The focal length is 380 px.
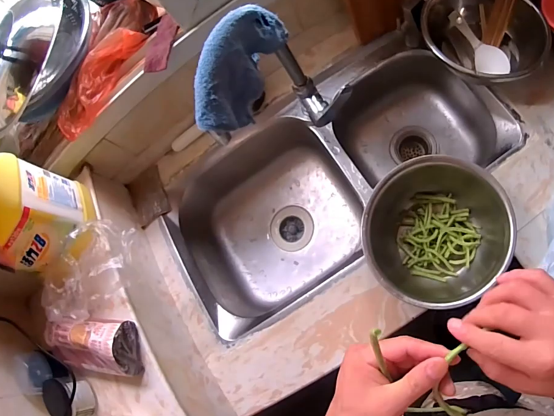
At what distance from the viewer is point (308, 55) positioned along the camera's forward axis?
75.5cm

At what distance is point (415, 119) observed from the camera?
79.0 centimetres

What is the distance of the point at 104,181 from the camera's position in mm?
803

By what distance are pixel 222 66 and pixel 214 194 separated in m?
0.499

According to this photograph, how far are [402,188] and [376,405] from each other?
435 mm

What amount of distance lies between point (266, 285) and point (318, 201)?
0.757 feet

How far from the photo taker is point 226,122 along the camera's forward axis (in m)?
0.433

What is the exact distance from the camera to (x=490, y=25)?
1.852 feet

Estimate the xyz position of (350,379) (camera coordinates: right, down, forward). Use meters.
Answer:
(0.052, 0.136, 0.271)

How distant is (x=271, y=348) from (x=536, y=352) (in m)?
0.507

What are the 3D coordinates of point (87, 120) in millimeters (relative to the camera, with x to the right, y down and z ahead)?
(-364, -155, 627)

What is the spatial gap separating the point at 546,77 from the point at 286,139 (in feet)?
1.850

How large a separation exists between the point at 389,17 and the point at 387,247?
43.0 cm

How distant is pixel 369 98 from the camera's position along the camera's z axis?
31.89 inches

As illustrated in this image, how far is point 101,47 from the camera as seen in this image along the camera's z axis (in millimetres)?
601

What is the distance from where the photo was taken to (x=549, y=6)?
19.15 inches

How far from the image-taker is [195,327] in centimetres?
71.3

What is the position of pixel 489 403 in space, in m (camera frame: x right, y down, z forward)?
(0.225, 0.226, 0.330)
